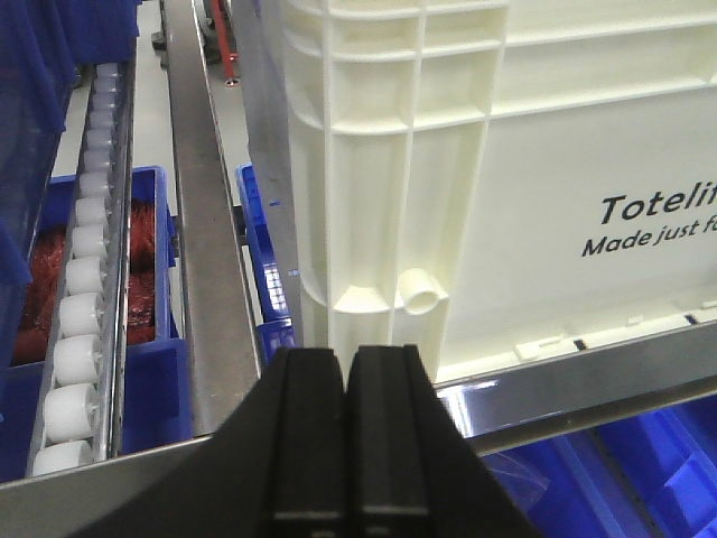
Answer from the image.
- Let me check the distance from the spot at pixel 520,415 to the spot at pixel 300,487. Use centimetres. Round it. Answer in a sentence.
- I get 24 centimetres.
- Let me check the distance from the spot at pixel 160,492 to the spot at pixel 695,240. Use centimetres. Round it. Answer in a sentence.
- I get 30 centimetres.
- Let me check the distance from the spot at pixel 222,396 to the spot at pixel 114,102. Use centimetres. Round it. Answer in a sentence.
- I get 40 centimetres.
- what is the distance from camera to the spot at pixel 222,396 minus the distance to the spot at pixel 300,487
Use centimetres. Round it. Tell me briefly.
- Estimated 21 centimetres.
